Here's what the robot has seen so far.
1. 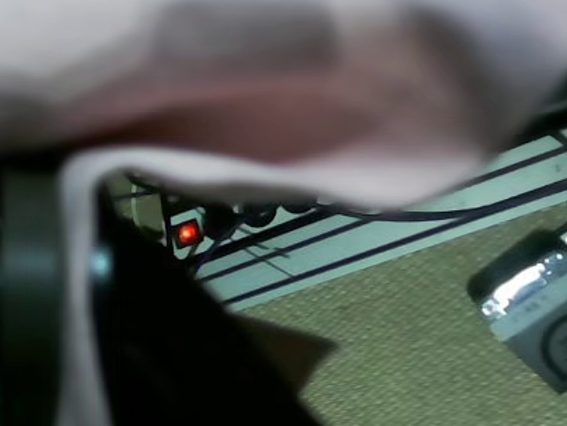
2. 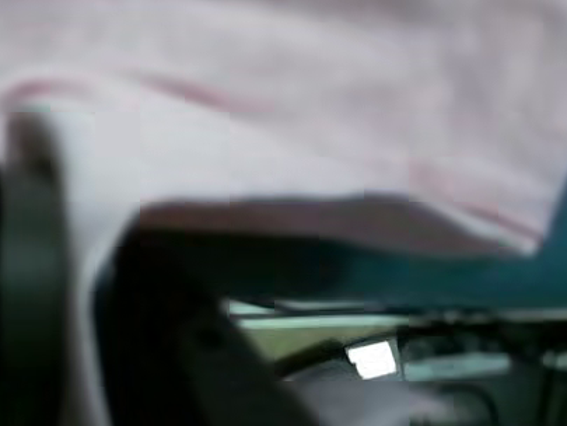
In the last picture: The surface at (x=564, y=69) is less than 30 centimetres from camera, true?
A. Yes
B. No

A

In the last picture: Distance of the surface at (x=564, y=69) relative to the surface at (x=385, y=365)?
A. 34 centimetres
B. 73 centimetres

B

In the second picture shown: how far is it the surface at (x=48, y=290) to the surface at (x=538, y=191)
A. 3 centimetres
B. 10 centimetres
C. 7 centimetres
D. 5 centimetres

B

